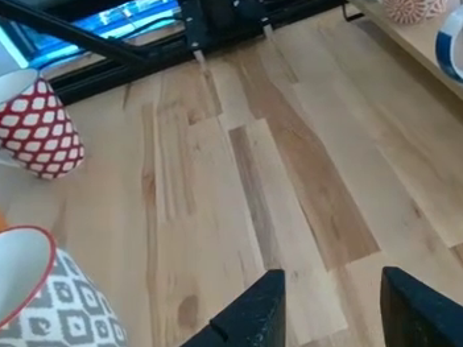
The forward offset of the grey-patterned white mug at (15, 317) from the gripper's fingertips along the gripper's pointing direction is 9 cm.
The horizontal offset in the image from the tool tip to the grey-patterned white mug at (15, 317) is 16 cm to the left.
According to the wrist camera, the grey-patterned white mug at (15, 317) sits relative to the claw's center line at 7 cm down.
